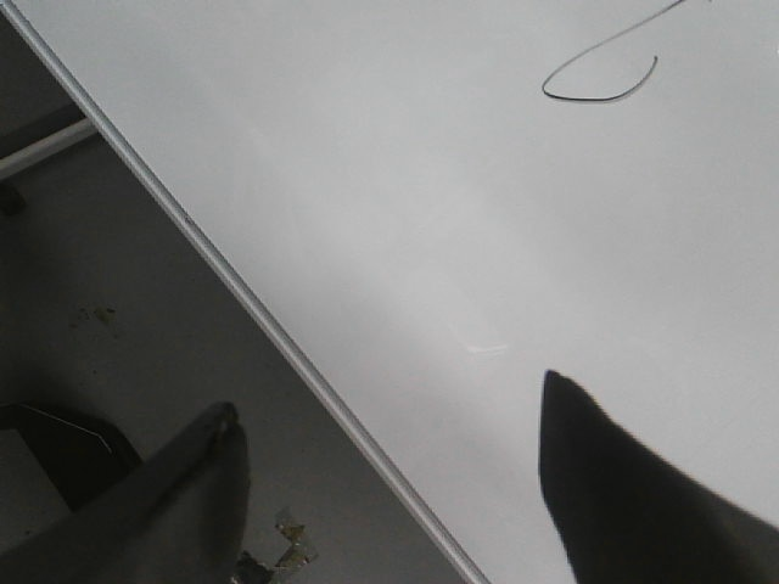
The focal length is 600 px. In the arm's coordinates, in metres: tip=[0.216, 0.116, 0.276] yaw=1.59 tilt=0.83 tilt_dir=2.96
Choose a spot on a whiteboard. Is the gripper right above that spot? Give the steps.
Whiteboard: at (442, 234)
Where the gripper would land: (273, 558)
Offset right in the image ~ 0.072 m
Offset up in the image ~ 0.164 m
Image right, in the arm's axes = (cos(yaw), sin(yaw)) = (cos(1.59), sin(1.59)) = (-0.019, 1.000)
Image up, in the arm's axes = (-sin(yaw), cos(yaw)) = (-1.000, -0.019)
Move = offset right * image right + offset up * image up = 0.072 * (-0.019, 1.000) + 0.164 * (-1.000, -0.019) = (-0.165, 0.069) m
Goal = tip + move = (0.216, 0.116) + (-0.165, 0.069) = (0.051, 0.185) m
Length of the move = sqrt((-0.165)**2 + 0.069**2) = 0.179 m
Lined up (within 0.02 m)? 0.179 >= 0.02, so no
